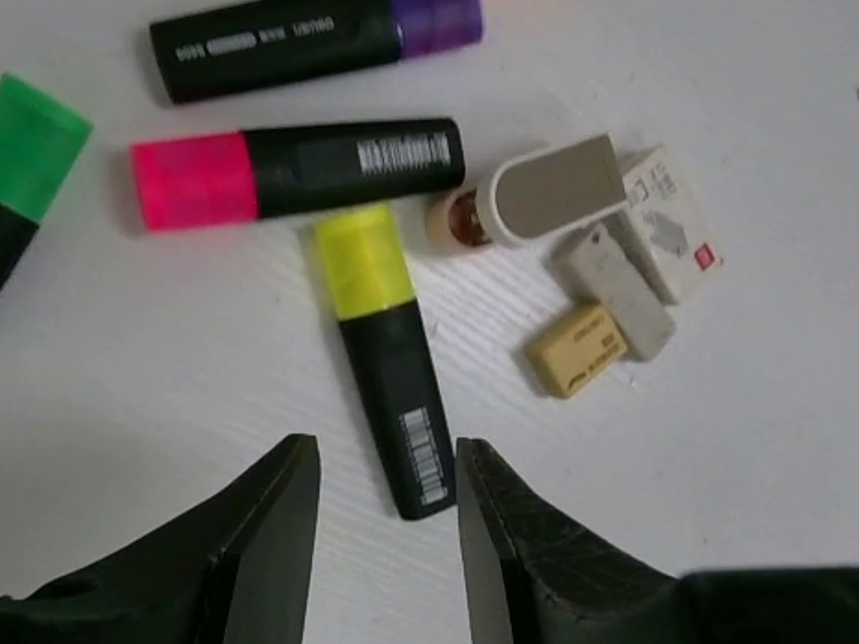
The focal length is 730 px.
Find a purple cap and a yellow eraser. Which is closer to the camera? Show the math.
Purple cap: at (435, 2), depth ~ 22.9 cm
Yellow eraser: at (582, 344), depth ~ 26.2 cm
Compare the depths: 22.9 < 26.2
Closer: purple cap
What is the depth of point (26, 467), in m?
0.21
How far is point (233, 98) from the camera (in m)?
0.22
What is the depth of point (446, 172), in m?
0.24
